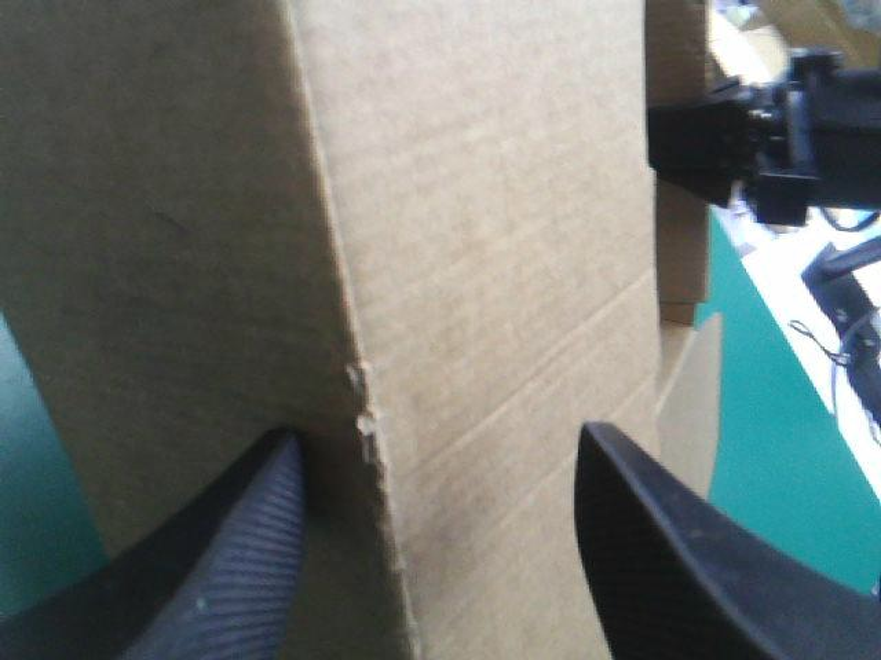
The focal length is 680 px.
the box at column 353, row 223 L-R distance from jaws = left by 0.014 metres
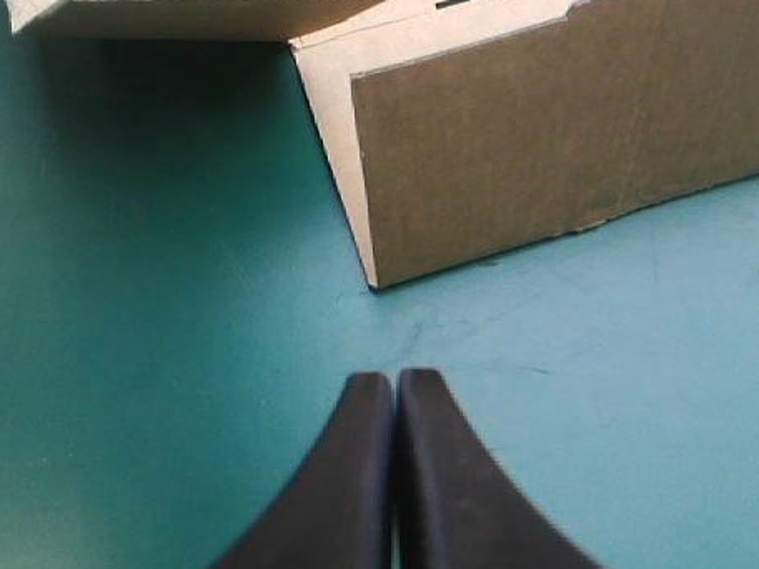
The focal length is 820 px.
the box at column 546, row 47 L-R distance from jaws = right by 0.039 metres
